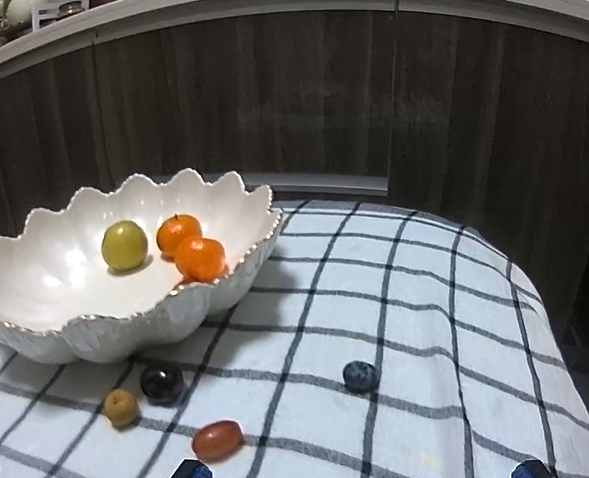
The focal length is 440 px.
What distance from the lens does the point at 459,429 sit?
20.2cm

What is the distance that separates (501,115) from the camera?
68.6cm

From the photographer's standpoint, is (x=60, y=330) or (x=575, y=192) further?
(x=575, y=192)

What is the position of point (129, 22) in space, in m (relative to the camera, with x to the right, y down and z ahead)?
(-0.334, -0.444, 0.759)

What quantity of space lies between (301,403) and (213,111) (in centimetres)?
67.6

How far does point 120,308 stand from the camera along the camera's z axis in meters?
0.353

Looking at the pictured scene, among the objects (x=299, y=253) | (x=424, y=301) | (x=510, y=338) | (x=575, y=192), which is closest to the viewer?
(x=510, y=338)

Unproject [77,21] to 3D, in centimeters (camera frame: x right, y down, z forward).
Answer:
(-45.3, -47.2, 75.2)

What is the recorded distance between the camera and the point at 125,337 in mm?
255

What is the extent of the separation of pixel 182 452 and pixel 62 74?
0.907 m

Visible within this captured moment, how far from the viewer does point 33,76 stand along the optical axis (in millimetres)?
845

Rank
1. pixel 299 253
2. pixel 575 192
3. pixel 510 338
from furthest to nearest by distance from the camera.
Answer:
pixel 575 192 > pixel 299 253 > pixel 510 338

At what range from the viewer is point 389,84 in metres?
0.716

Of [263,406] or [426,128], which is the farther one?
[426,128]

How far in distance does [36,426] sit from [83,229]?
249mm

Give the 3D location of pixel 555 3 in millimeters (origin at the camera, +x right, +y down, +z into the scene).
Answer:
(390, -416, 556)

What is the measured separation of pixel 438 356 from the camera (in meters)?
0.264

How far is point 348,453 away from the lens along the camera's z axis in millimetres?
211

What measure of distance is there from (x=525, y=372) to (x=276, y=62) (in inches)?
26.25

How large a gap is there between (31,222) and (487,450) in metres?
0.457

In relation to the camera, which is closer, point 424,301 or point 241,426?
point 241,426

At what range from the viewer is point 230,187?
45.0 cm

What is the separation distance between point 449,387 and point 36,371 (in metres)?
0.307
